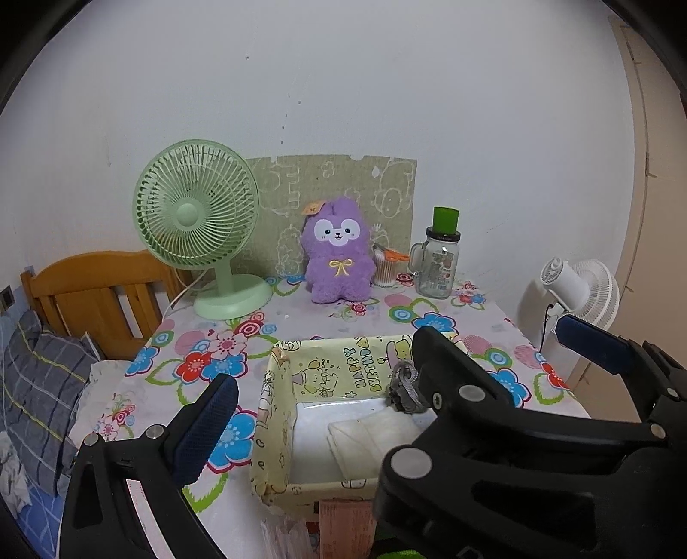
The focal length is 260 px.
Depth estimate for the cotton-swab holder near [387, 269], please.
Maybe 57.0 cm.
Estimate how far from the lens the yellow cartoon-print fabric box near [275, 413] is.
20.2 cm, roughly.
Is it the point at [170, 437] or the purple plush toy near [337, 252] that's closer to the camera?
The point at [170, 437] sits closer.
